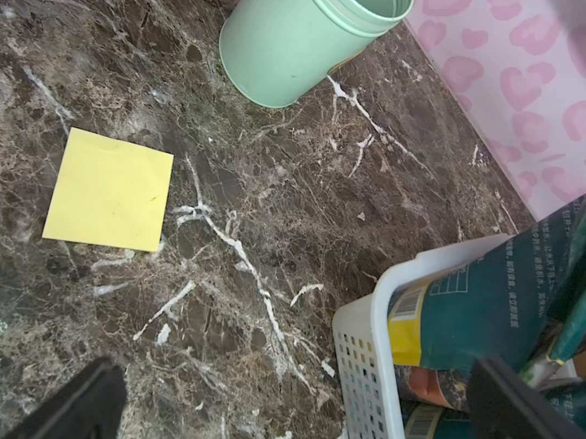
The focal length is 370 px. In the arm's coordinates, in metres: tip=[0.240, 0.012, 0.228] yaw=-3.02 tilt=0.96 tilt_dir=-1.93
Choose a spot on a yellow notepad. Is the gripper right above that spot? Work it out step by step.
Yellow notepad: at (111, 192)
Spot straight below the gripper: (128, 334)
Error right in the picture ≈ -0.028 m
Error up in the picture ≈ 0.095 m
Picture right, in the arm's axes = (cos(yaw), sin(yaw)) = (cos(-3.02), sin(-3.02)) = (-0.993, -0.121)
Picture up, in the arm's axes = (-sin(yaw), cos(yaw)) = (0.121, -0.993)
Move = error right · picture right + error up · picture up = -0.028 · (-0.993, -0.121) + 0.095 · (0.121, -0.993) = (0.039, -0.091) m
Target = tip + move = (0.240, 0.012) + (0.039, -0.091) = (0.279, -0.079) m
Distance to move = √(0.039² + (-0.091)²) = 0.099 m
Lined up (within 0.02 m)? 0.099 ≥ 0.02, so no
